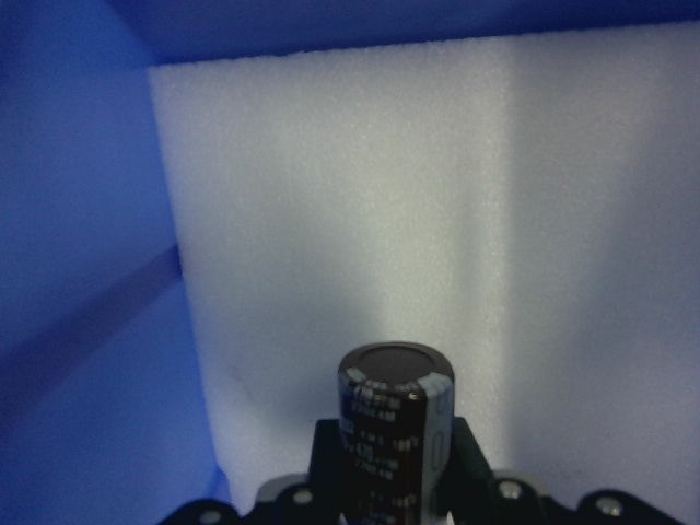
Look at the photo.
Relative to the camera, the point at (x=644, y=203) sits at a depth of 7.3 inches.
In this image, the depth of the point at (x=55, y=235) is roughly 5.2 inches.
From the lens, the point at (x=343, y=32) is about 6.5 inches away.
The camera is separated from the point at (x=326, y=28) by 6.4 inches.
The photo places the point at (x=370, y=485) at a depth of 4.9 inches.
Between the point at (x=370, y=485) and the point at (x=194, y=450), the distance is 4.0 inches.
